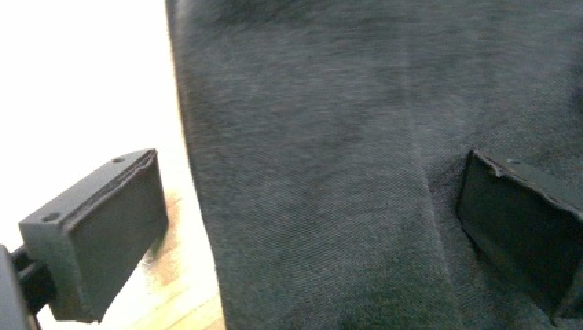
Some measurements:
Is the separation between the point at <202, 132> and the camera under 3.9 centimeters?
No.
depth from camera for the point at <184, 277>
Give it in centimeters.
9.1 centimeters.
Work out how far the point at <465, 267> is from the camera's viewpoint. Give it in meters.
0.081 meters.
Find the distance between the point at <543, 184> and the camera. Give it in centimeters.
6.3 centimeters.
